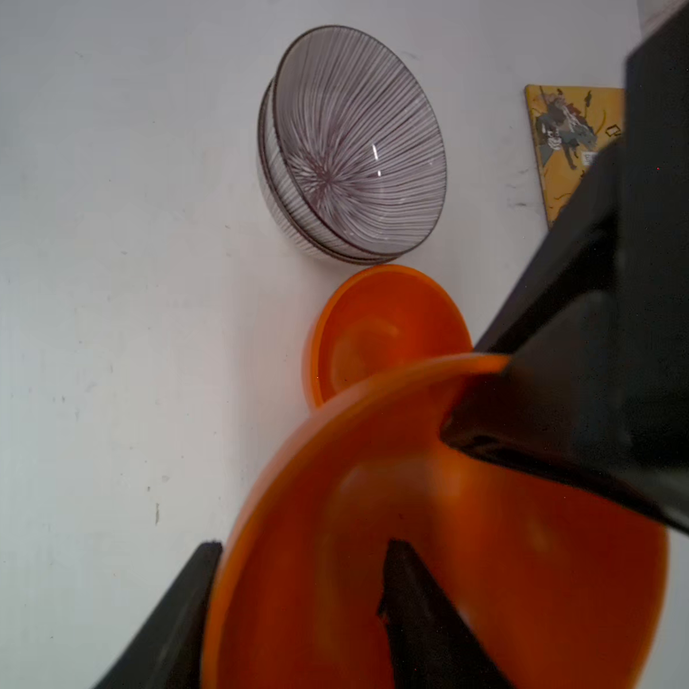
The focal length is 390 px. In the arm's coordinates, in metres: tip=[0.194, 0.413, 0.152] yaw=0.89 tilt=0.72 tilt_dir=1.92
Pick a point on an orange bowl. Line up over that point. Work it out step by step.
Orange bowl: at (388, 321)
Spot straight below the gripper: (201, 469)
Offset right in the image ≈ 0.108 m
Offset up in the image ≈ 0.082 m
Image right, in the arm's axes = (cos(yaw), sin(yaw)) = (cos(0.89), sin(0.89)) = (0.629, 0.777)
Image up, in the arm's axes = (-sin(yaw), cos(yaw)) = (-0.777, 0.629)
Move = offset right · image right + offset up · image up = 0.108 · (0.629, 0.777) + 0.082 · (-0.777, 0.629) = (0.004, 0.135) m
Target = tip + move = (0.194, 0.413) + (0.004, 0.135) = (0.198, 0.548) m
Distance to move = √(0.004² + 0.135²) = 0.135 m
Lined up before moving (within 0.02 m)? 0.135 ≥ 0.02, so no
